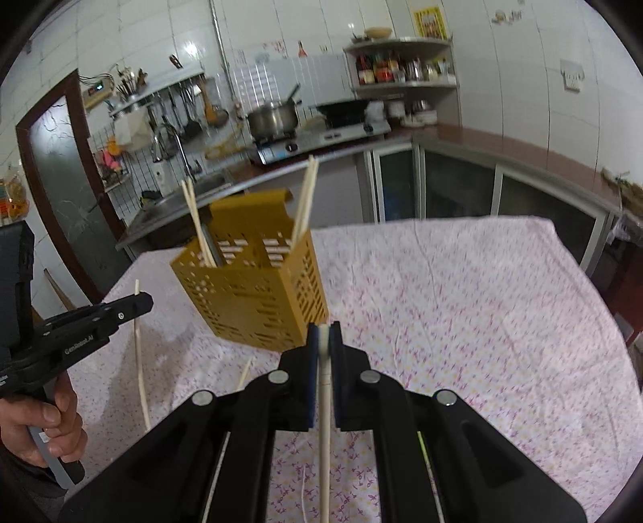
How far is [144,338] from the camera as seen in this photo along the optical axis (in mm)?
330

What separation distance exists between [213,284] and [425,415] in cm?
23.0

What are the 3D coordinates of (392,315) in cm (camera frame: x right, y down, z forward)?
(8.9, 6.4, 29.9)

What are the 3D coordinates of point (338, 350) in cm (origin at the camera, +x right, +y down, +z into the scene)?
(0.7, 3.5, 9.8)

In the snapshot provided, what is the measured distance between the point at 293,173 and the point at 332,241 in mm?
720

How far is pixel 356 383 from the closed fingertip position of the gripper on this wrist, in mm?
51

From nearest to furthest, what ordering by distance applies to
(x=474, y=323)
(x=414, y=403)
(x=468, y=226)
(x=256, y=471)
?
(x=256, y=471), (x=414, y=403), (x=474, y=323), (x=468, y=226)

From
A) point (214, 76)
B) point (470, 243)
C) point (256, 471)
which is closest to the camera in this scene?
point (256, 471)

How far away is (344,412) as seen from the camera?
69 mm

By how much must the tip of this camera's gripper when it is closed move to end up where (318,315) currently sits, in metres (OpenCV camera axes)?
(-0.005, 0.023, 0.160)

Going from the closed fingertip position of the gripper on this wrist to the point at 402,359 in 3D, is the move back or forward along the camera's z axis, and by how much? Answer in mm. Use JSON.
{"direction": "forward", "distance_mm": 117}

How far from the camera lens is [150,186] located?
118.9 centimetres

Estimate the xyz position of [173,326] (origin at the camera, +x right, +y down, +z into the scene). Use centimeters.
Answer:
(-24.5, 10.2, 34.4)

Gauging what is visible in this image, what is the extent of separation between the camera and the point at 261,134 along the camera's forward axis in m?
1.06

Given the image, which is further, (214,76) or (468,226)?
(214,76)

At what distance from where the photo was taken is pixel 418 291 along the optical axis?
0.32 m

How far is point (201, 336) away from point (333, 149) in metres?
1.00

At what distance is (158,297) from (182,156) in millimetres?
1031

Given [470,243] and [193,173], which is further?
[193,173]

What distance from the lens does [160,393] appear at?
24.8 cm

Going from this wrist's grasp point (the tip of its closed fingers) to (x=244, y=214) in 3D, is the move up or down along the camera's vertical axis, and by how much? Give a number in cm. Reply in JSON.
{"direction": "up", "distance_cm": 9.4}

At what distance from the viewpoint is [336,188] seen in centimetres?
120.2

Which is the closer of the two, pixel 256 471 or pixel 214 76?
pixel 256 471

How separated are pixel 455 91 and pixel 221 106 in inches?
59.96

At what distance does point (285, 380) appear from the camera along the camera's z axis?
0.08 metres

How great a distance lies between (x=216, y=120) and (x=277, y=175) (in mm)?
630

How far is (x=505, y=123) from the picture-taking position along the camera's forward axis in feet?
3.34
